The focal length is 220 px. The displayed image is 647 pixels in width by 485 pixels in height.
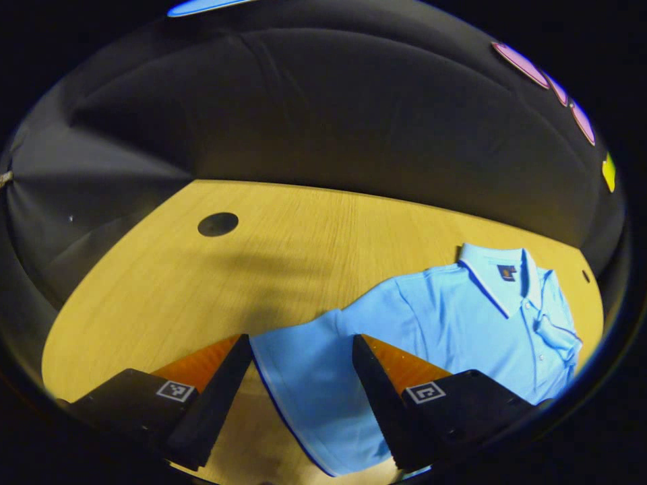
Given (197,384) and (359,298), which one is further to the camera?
(359,298)

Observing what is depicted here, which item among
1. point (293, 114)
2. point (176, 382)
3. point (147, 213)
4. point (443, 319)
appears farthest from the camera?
point (147, 213)

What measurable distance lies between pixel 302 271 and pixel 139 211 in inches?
14.40

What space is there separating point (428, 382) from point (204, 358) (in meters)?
0.122

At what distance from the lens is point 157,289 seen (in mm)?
158

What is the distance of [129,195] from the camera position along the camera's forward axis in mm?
276

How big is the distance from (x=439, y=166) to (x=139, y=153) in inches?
18.60

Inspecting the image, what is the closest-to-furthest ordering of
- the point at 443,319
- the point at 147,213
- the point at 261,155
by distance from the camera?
the point at 443,319, the point at 261,155, the point at 147,213

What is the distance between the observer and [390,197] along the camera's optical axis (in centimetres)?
32.0

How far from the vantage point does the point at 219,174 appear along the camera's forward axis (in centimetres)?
32.0

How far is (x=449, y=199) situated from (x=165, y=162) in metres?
0.479

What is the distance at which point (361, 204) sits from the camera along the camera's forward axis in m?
0.293

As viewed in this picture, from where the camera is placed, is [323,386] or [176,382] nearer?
[176,382]

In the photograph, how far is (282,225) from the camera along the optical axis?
0.802ft

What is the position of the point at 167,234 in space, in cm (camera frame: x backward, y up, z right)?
(-21.5, 1.2, -18.8)

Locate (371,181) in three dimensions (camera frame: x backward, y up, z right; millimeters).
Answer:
(-299, 100, 70)

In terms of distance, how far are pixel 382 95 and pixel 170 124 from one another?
0.284 meters

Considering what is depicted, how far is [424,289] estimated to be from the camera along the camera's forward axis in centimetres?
19.1

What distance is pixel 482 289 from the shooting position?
194 millimetres

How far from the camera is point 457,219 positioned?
0.294 meters

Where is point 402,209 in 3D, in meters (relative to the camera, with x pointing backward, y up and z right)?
(-0.294, 0.053, 0.112)

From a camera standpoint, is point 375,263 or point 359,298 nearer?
point 359,298

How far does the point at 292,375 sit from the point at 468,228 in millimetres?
315
